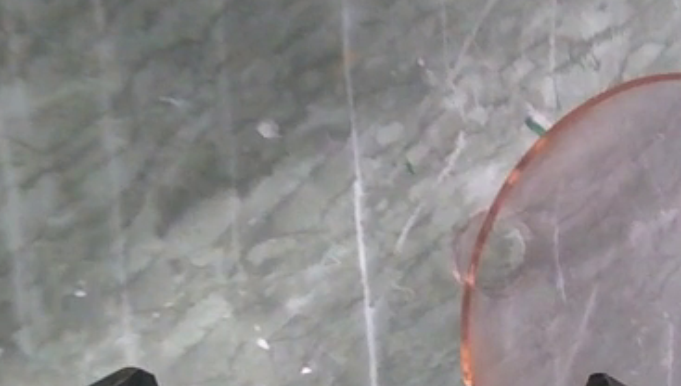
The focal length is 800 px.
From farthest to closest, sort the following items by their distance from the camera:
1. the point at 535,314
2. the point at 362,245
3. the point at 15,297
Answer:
1. the point at 535,314
2. the point at 362,245
3. the point at 15,297

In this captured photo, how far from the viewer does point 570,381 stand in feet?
0.973

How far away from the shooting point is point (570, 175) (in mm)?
288

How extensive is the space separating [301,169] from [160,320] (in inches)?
2.55

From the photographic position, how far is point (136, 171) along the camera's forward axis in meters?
0.247

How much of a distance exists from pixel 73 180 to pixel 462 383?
0.485ft

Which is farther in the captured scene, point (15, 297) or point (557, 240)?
point (557, 240)

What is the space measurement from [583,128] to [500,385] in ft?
0.321

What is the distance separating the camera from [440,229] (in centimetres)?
27.7

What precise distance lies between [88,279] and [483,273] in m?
0.132

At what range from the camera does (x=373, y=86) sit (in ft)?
0.874

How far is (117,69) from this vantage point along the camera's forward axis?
0.800ft

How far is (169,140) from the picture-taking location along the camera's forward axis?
0.818ft

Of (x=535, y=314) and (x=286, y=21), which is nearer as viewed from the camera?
(x=286, y=21)

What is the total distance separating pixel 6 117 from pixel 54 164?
0.058 ft

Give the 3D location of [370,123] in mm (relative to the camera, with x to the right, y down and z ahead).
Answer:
(10, -22, 267)

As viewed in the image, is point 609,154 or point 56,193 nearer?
point 56,193

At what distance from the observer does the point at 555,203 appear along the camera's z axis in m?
0.288

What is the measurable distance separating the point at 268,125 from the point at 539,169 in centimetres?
9.8

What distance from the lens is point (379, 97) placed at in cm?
26.7

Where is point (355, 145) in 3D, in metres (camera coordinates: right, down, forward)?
(0.005, -0.015, 0.266)

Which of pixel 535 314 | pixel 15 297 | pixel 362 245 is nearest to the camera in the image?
pixel 15 297

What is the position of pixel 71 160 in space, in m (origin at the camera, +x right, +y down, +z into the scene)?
(-0.078, -0.009, 0.242)
